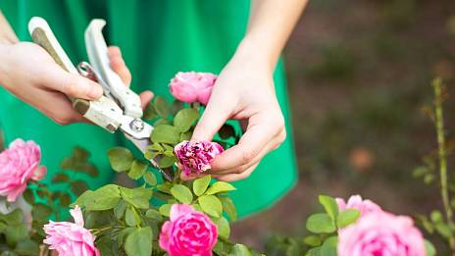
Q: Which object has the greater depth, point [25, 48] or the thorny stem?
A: thorny stem
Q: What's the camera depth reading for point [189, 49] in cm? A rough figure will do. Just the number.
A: 118
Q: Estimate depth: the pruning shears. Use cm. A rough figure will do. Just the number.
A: 101
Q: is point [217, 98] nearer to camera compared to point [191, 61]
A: Yes.
